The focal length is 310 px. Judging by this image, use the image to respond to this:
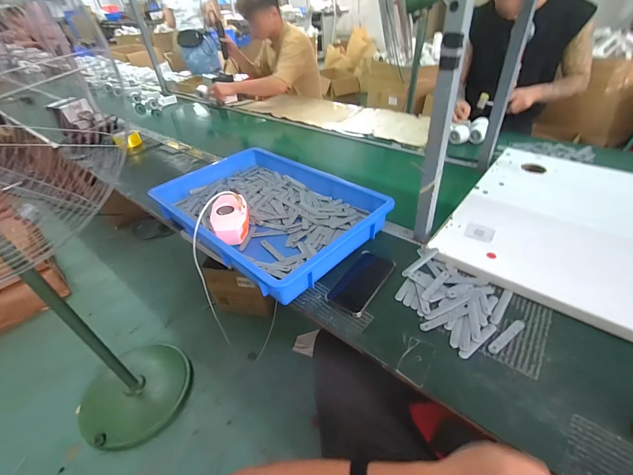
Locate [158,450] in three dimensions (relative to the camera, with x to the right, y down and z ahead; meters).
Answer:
(-0.538, 0.727, 1.074)

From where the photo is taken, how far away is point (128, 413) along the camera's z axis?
1146 mm

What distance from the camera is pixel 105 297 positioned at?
1668mm

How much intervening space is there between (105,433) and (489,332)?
1298 millimetres

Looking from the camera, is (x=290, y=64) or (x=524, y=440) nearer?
(x=524, y=440)

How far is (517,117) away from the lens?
120.3 cm

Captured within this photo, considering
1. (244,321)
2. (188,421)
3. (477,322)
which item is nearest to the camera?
(477,322)

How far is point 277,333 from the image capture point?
135.8 cm

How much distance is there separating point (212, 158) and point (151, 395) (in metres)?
0.933

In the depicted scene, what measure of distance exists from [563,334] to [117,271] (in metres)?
2.040

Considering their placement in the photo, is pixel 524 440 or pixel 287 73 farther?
pixel 287 73

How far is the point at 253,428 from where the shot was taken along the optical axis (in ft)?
3.658

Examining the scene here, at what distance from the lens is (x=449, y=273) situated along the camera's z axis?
639mm

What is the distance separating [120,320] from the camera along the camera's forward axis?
154.1 centimetres

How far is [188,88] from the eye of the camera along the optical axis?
1984mm

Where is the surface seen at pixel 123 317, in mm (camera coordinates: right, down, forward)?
(-953, 397, 1557)

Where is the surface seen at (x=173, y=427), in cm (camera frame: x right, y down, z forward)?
(-51.9, 68.8, 113.8)

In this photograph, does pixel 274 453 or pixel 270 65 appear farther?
pixel 270 65

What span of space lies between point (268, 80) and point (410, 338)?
1454 millimetres

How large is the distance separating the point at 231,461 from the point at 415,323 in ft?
2.870

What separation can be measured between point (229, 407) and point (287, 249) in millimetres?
798

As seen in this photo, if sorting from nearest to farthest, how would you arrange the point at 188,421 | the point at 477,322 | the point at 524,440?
the point at 524,440
the point at 477,322
the point at 188,421

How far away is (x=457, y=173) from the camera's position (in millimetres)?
1021
